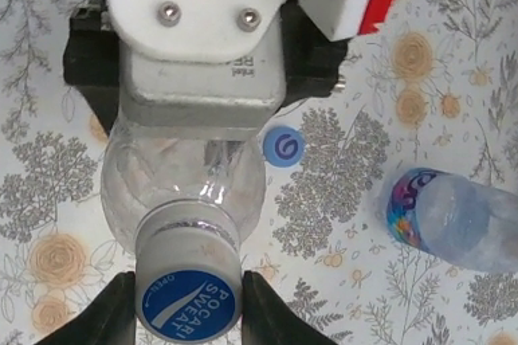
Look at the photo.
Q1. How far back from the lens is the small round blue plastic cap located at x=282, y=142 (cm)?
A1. 40.5 centimeters

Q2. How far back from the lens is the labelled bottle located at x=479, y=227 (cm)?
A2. 33.2 centimeters

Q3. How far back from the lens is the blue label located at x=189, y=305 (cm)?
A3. 13.6 centimeters

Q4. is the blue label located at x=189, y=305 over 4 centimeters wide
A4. No

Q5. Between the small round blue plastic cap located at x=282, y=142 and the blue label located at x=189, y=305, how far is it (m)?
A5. 0.289 meters

